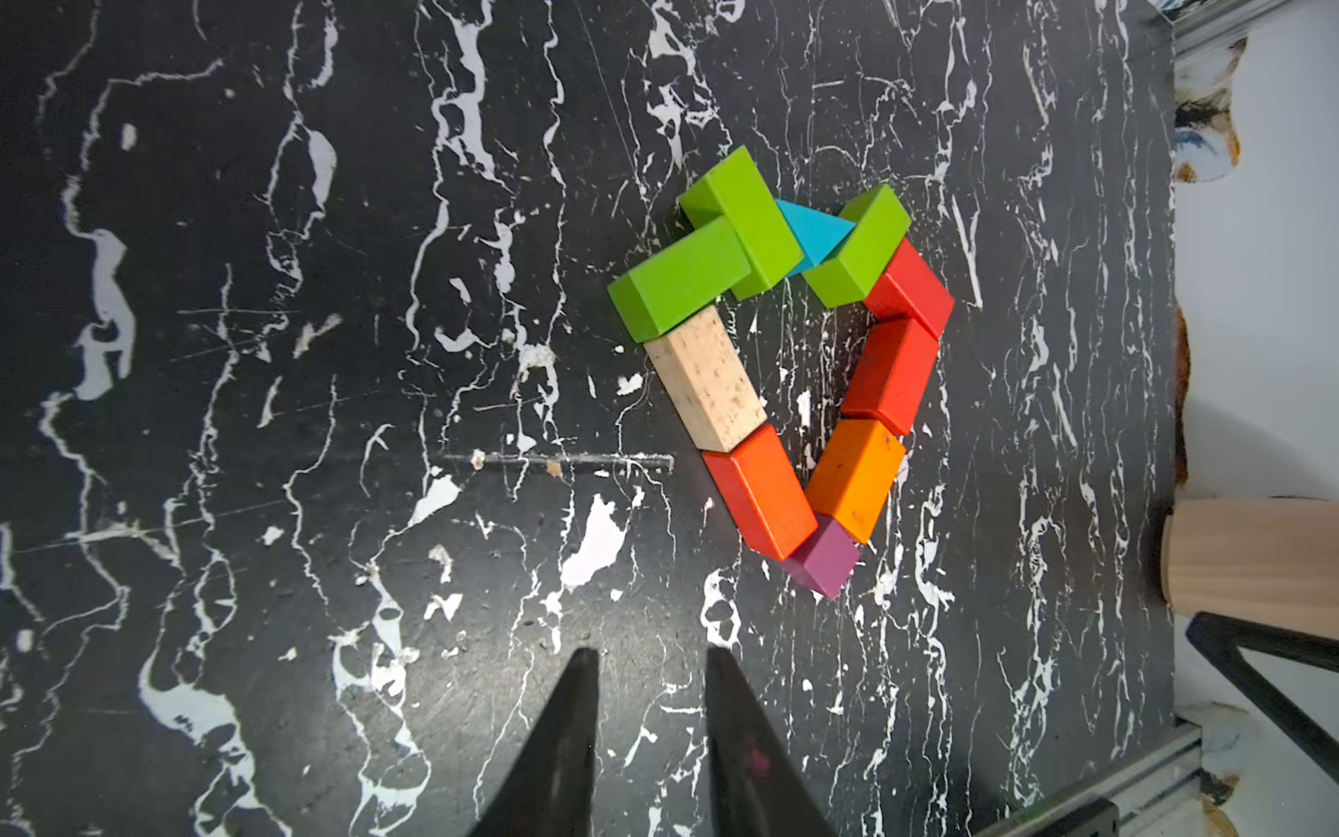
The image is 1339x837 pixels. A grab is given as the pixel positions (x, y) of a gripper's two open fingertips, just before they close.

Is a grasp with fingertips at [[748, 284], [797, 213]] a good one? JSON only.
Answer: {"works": false, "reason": "finger_hits_object"}

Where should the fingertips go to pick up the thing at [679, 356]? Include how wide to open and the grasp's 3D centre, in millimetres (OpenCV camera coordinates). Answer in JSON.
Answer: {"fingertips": [[657, 220], [766, 316]], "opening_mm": 77, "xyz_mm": [30, -68, 243]}

